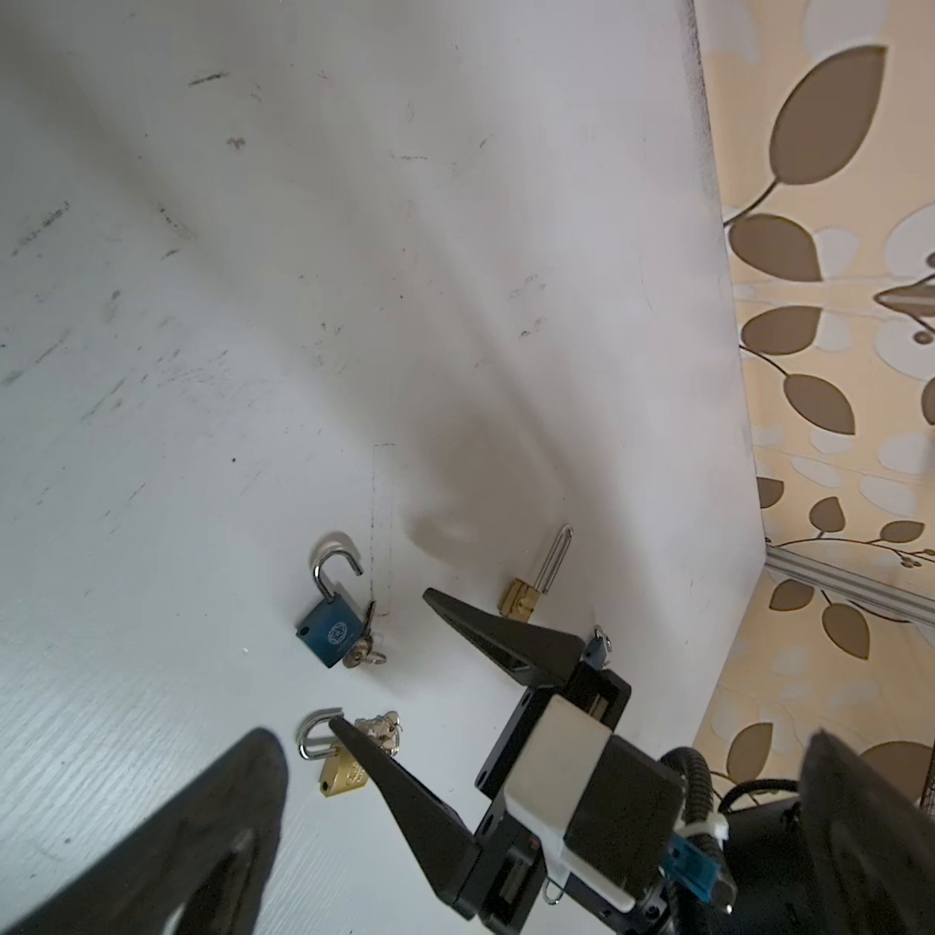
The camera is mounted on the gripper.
how far away is the blue padlock located at (333, 628) from the camera in this shot Answer: Approximately 9.8 inches.
hmm, the blue padlock located at (333, 628)... left of my hand or right? Answer: Looks like left.
How far must the end effector move forward until its tips are level with the long-shackled brass padlock located at (527, 594)? Answer: About 9.1 inches along the axis.
How far to the left or right of where the gripper is pointing is the long-shackled brass padlock located at (527, 594)? Answer: Approximately 0.3 inches to the left.
